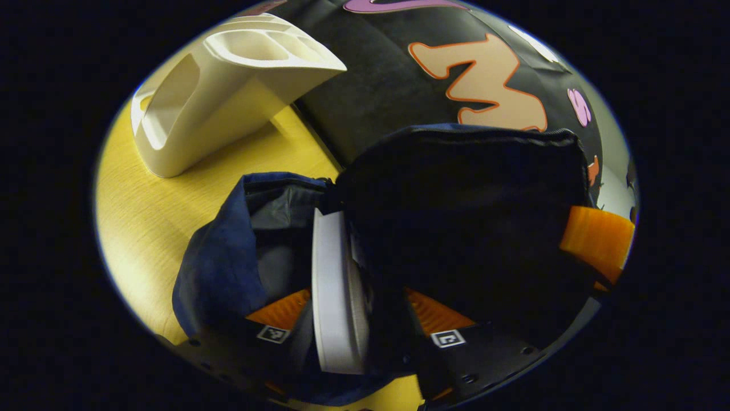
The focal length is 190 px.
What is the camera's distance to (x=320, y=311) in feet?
0.296

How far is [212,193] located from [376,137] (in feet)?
1.126

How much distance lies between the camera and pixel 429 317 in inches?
3.18

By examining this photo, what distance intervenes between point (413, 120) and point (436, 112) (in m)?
0.056

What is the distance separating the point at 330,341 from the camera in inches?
2.92

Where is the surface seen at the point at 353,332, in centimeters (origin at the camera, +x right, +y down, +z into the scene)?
(-0.6, 7.8, 8.0)

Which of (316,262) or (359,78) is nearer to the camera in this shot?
(316,262)

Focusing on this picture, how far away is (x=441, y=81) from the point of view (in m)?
0.261

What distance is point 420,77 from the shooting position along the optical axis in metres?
0.266

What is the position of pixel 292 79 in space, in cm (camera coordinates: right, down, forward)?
(-8.2, -16.9, 14.6)

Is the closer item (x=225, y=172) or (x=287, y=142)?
(x=225, y=172)

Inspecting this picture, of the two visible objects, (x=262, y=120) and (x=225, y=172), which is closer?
(x=225, y=172)

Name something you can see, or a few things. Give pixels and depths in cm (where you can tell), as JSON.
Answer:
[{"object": "book", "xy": [333, 297], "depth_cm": 9.7}, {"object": "open bag", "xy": [228, 268]}]

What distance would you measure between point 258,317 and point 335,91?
0.434 metres

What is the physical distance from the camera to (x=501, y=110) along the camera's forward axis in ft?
0.879

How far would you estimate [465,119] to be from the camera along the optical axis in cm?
31.1

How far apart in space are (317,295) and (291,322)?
0.090 feet

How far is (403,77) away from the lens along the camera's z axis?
274 mm
